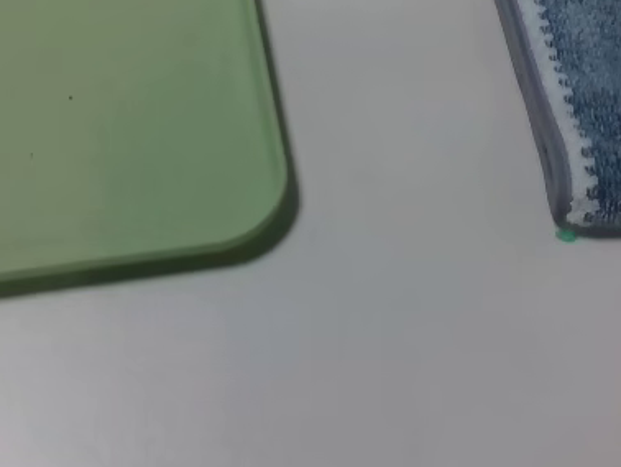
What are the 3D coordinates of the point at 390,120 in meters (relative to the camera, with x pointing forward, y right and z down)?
(0.427, 0.034, -0.048)

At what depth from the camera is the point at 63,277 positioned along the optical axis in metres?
0.383

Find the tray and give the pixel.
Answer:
(4, 13)

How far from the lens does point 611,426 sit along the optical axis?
14.36 inches

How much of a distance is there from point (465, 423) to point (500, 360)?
0.093 feet

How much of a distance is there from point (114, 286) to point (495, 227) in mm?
152

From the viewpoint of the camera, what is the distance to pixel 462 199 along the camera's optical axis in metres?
0.409

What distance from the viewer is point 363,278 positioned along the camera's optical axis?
0.389 metres

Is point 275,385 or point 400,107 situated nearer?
point 275,385

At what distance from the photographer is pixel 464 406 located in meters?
0.366

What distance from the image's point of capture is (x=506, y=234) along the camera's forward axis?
402mm

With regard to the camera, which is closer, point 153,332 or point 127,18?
point 153,332

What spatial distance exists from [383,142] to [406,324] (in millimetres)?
84

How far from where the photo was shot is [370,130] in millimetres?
424

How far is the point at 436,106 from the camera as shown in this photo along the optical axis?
17.03 inches

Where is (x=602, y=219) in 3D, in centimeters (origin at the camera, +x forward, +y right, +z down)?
(39.6, 11.4, -0.6)

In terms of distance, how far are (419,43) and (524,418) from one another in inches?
6.94
